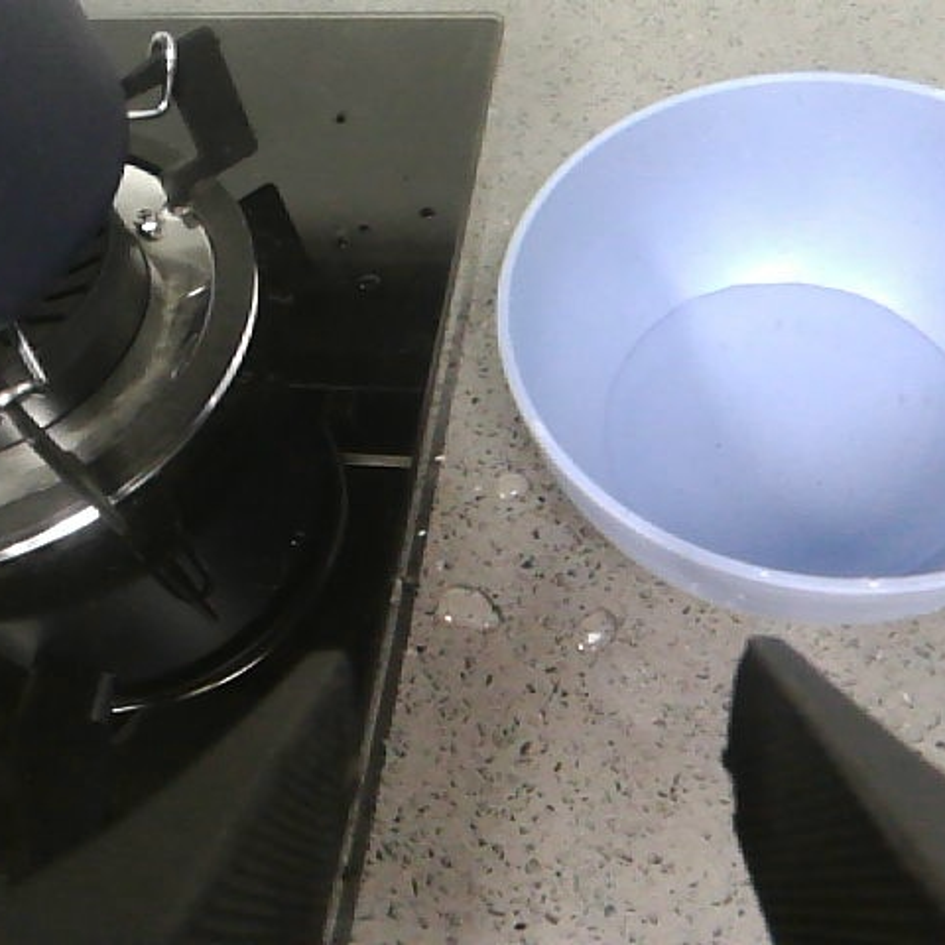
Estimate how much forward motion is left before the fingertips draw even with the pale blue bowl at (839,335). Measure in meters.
0.184
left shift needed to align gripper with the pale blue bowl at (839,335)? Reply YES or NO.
NO
